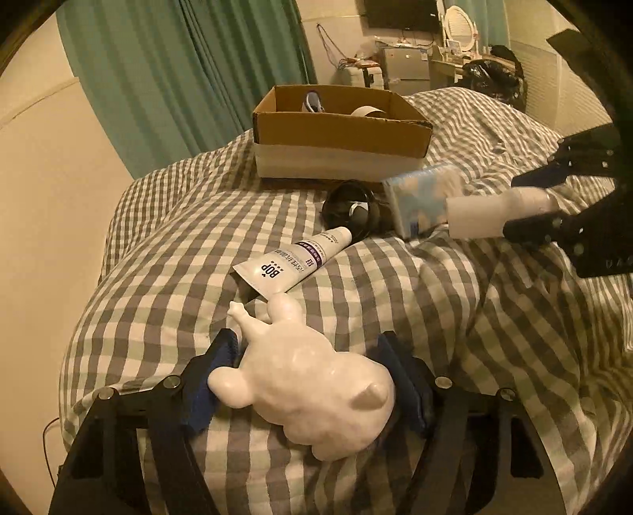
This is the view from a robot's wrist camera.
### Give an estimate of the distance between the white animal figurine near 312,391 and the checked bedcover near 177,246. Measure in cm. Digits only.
14.5

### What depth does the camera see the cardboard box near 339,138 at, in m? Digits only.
0.246

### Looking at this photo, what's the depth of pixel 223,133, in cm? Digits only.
177.2

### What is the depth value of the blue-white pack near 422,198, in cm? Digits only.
16.9

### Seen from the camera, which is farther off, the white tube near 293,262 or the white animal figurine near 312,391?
white tube

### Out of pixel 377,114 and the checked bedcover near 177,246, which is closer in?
checked bedcover near 177,246

